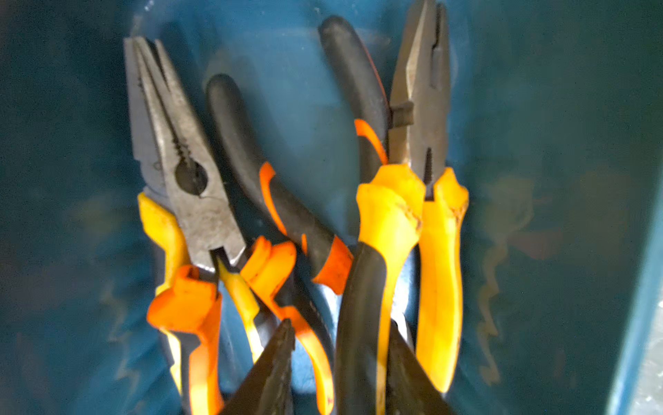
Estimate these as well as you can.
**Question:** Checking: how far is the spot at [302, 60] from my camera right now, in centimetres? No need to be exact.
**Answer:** 10

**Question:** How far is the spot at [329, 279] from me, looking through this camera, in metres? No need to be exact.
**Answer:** 0.09

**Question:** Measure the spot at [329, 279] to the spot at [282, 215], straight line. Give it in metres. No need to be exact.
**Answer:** 0.03

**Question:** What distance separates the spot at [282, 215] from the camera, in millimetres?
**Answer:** 90

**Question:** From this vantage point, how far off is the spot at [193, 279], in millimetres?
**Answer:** 84

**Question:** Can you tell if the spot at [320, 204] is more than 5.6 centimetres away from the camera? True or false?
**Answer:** True

